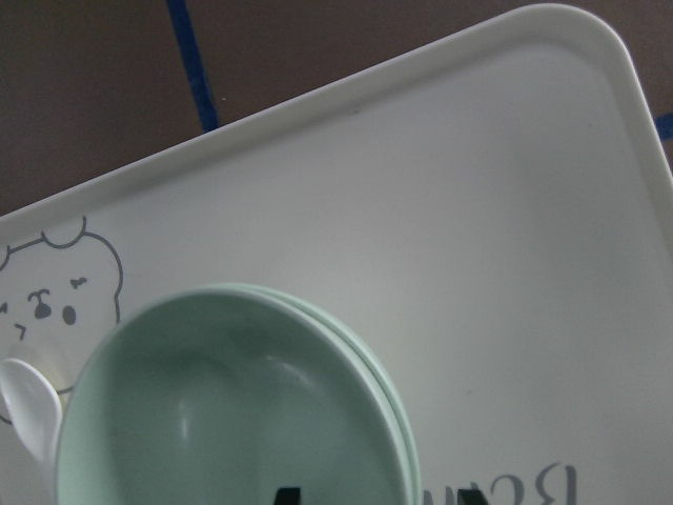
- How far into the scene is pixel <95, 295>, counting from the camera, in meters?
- 0.26 meters.
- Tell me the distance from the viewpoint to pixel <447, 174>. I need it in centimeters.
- 21 centimeters.
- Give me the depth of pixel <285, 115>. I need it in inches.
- 9 inches.
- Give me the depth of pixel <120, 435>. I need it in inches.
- 8 inches.
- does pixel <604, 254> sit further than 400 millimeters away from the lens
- Nope.
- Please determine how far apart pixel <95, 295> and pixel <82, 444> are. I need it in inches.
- 4 inches.
